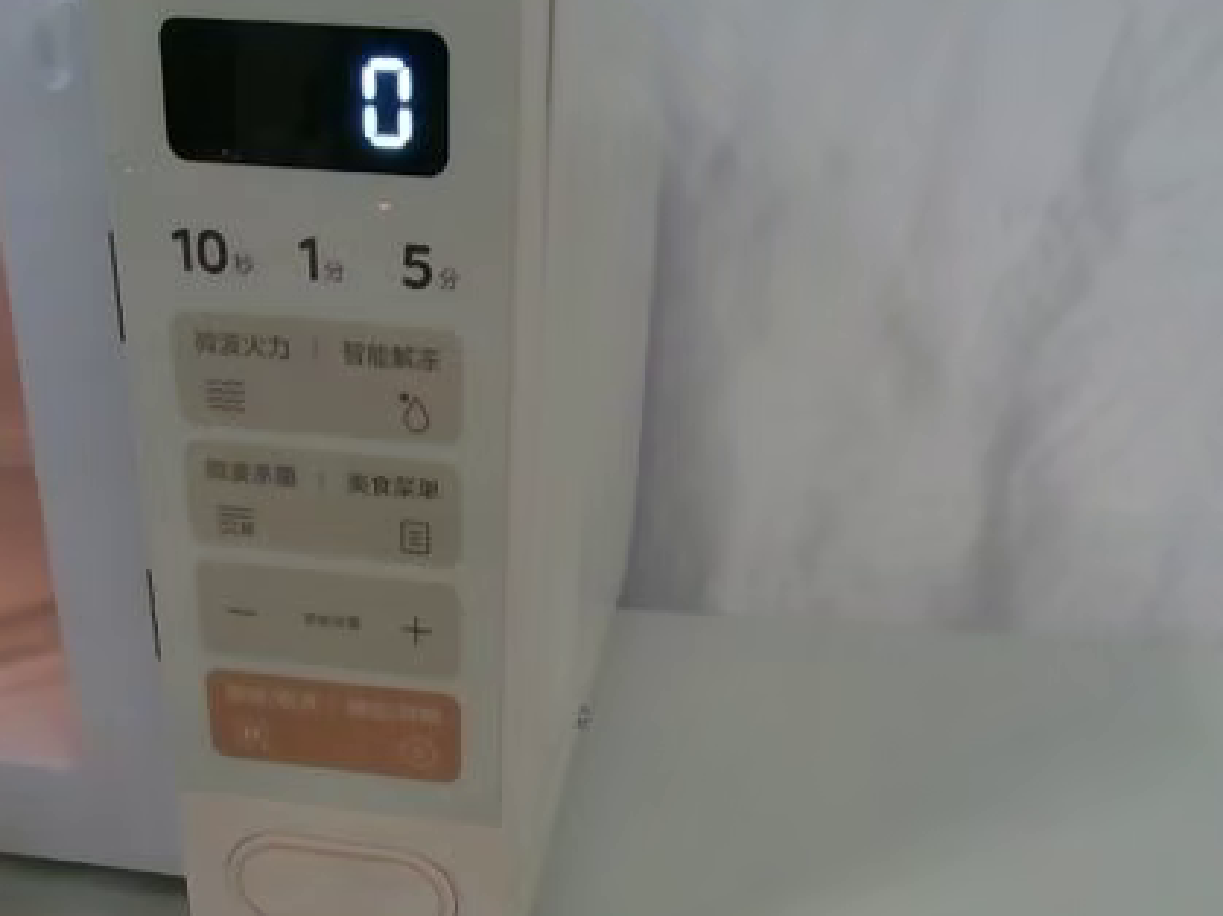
(1) Pick the farther one: the display or the button.
Solution: The button.
(2) Whats the length of the display
Report lengths in mm. A rough figure will do.
Solution: 52 mm.
